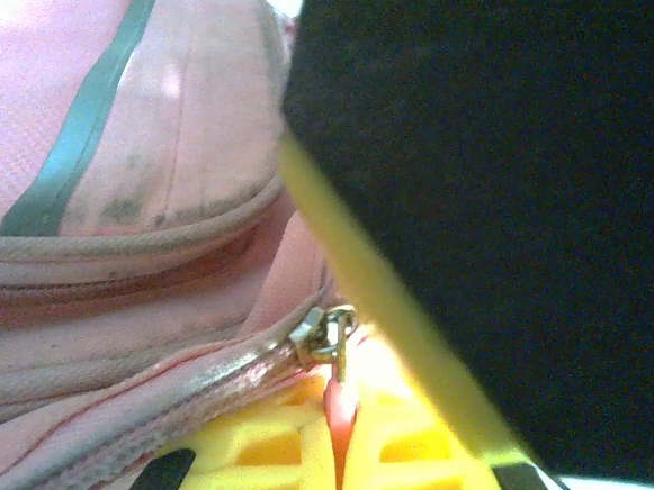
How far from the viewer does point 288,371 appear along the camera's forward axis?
0.08 m

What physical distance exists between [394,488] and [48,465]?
1.87 inches

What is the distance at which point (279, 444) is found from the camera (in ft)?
0.24

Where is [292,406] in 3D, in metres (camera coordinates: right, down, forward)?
(-0.006, 0.029, 0.080)

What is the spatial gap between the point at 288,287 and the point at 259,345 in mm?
13

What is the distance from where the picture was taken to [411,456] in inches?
2.89

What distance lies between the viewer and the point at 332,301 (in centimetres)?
8.4

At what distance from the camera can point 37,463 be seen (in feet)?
0.20

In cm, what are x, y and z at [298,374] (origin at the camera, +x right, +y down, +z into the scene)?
(-0.5, 2.4, 8.3)

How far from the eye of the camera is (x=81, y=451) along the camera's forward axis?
0.202ft

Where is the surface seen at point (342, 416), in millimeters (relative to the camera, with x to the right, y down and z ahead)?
(3, 29, 75)

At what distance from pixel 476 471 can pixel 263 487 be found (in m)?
0.03

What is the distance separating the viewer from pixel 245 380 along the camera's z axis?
0.07 meters

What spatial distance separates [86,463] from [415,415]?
0.05 m

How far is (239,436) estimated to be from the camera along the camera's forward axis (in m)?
0.07

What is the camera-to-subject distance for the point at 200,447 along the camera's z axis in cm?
6.5
